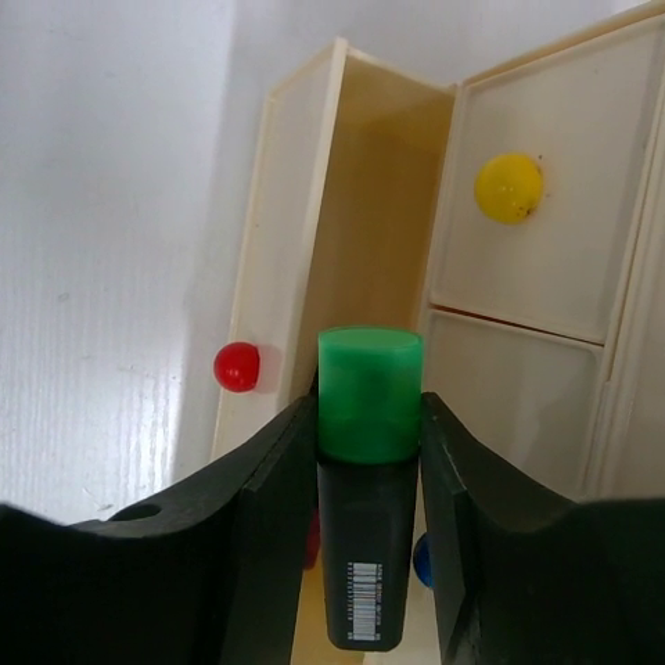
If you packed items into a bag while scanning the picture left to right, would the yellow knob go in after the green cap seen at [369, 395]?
yes

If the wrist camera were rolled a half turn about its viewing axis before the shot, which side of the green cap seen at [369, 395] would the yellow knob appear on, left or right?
left

